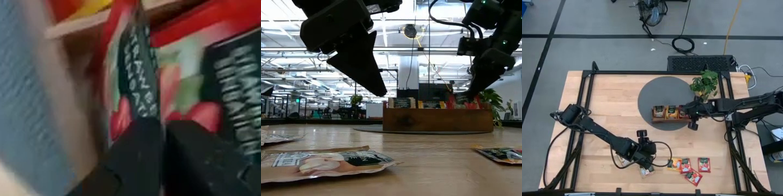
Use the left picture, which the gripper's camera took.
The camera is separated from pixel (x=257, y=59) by 5.2 inches.
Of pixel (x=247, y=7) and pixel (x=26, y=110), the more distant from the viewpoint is pixel (x=26, y=110).
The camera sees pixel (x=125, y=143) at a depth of 3.4 inches.
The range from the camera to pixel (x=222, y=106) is 5.5 inches.
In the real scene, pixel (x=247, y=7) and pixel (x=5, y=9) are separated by 4.1 inches, point to point.
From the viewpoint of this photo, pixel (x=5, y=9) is 7.2 inches away.
